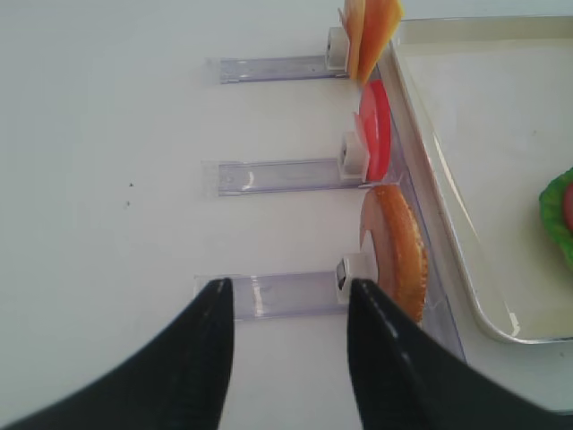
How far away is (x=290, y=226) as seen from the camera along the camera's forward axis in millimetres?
378

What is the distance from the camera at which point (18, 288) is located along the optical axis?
36.1 centimetres

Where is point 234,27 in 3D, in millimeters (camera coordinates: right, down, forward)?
(-66, -207, 545)

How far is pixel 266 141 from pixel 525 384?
0.953 feet

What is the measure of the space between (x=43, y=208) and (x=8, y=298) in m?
0.086

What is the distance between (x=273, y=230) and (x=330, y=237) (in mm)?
49

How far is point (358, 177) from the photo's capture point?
1.259 ft

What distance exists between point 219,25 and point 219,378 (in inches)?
20.46

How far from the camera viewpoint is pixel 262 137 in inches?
17.32

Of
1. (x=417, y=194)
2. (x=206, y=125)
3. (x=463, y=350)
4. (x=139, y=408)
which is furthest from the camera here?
(x=206, y=125)

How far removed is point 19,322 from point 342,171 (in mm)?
287

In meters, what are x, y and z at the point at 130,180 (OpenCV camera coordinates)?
(-0.148, -0.013, 0.415)

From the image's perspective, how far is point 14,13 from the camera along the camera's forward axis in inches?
22.59

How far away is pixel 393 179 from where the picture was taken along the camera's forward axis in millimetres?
393

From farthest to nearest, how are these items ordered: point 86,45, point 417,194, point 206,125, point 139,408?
1. point 86,45
2. point 206,125
3. point 417,194
4. point 139,408

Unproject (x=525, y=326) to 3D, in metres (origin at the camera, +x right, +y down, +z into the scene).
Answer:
(0.166, 0.092, 0.308)

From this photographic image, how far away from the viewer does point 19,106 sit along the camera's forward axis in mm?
482

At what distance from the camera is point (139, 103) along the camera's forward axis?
475 millimetres

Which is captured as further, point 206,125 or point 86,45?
point 86,45

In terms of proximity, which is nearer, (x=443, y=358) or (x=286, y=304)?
(x=443, y=358)

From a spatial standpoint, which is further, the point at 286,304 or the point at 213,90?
the point at 213,90

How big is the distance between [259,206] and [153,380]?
1.056ft

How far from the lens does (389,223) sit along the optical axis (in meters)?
0.252
